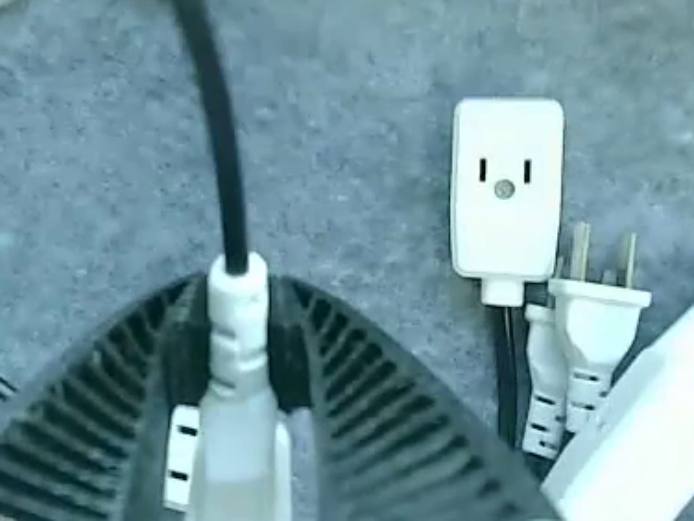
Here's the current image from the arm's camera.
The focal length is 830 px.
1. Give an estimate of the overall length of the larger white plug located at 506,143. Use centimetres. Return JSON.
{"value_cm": 5.6}
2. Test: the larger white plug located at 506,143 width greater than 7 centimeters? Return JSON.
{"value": false}
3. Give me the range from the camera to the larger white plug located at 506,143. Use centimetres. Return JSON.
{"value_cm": 22.6}
